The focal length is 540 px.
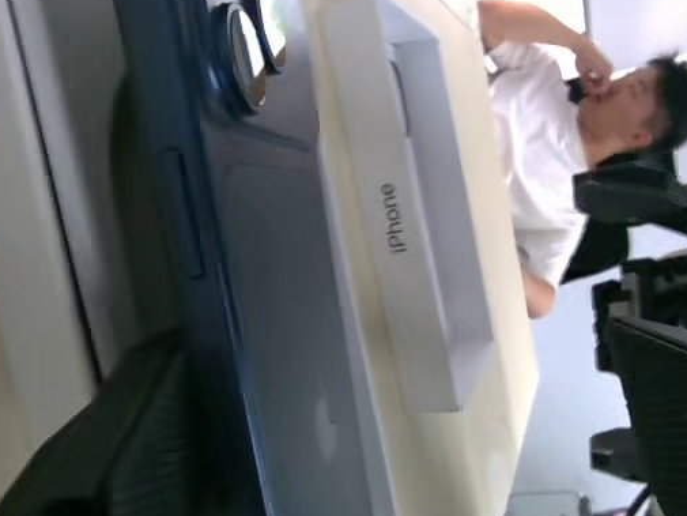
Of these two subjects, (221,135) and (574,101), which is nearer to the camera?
(221,135)

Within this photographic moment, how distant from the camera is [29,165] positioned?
0.293ft

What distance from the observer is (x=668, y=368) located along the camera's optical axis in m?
0.076

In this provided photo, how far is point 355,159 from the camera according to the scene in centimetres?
23.7

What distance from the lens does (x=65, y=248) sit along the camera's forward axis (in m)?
0.090

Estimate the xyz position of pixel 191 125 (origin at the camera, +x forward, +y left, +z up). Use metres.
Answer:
(0.079, 0.022, 0.019)

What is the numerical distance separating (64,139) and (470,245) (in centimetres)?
25.8

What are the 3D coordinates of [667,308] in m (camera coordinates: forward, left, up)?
(0.193, -0.122, -0.019)

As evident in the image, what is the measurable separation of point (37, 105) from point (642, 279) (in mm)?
202

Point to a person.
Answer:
(551,121)

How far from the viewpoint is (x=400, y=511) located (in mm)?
236

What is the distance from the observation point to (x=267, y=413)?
0.278 feet

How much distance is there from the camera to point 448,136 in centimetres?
30.5

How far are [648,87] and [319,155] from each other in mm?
1037

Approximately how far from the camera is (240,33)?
0.091 m

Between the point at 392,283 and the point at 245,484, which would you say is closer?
the point at 245,484

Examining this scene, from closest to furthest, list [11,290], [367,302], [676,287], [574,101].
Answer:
[11,290] → [676,287] → [367,302] → [574,101]
